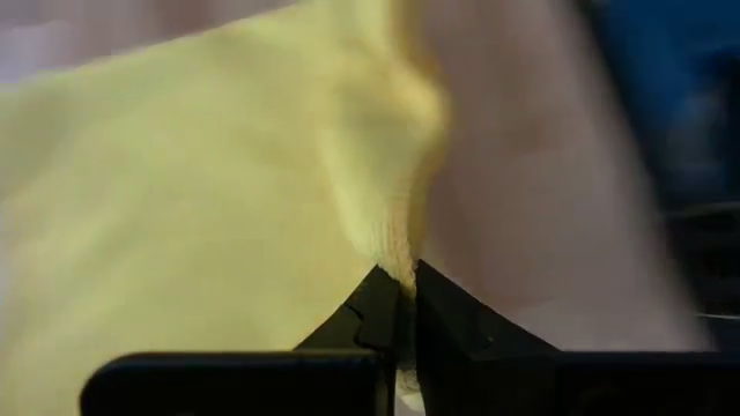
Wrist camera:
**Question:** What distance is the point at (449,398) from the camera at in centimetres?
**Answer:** 6.7 centimetres

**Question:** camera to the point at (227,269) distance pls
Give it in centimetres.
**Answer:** 18.7 centimetres

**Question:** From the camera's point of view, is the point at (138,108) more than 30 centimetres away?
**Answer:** no

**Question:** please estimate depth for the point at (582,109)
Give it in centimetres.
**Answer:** 19.5 centimetres

